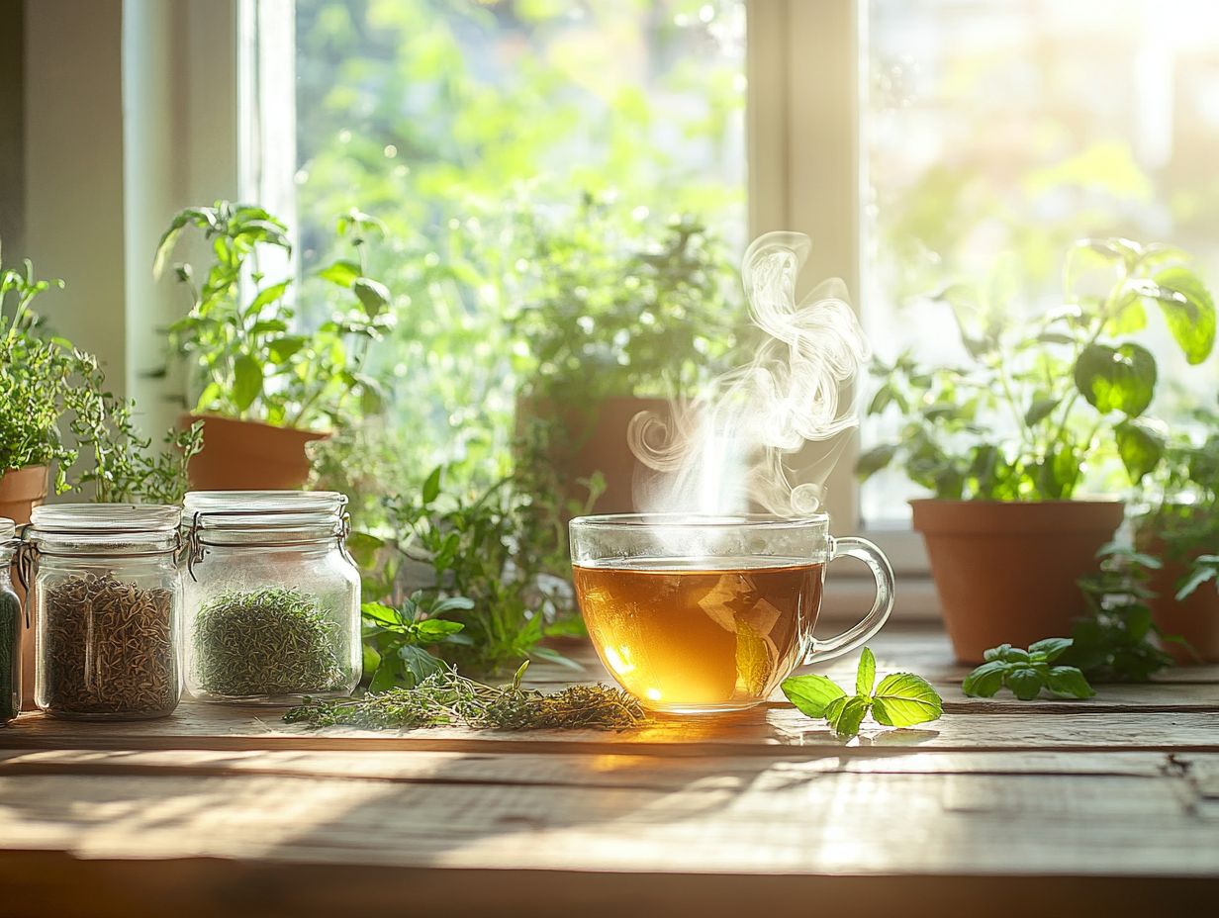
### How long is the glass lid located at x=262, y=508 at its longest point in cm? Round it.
7 cm

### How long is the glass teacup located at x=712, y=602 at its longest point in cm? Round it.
12 cm

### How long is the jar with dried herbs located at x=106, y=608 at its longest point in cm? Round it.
9 cm

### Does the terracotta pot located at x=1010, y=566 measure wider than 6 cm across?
Yep

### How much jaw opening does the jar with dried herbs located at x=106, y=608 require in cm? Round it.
6 cm

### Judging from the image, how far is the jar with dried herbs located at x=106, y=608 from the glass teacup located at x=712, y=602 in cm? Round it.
24 cm

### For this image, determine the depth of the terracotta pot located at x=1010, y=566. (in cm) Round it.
91 cm

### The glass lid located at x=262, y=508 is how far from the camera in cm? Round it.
81 cm

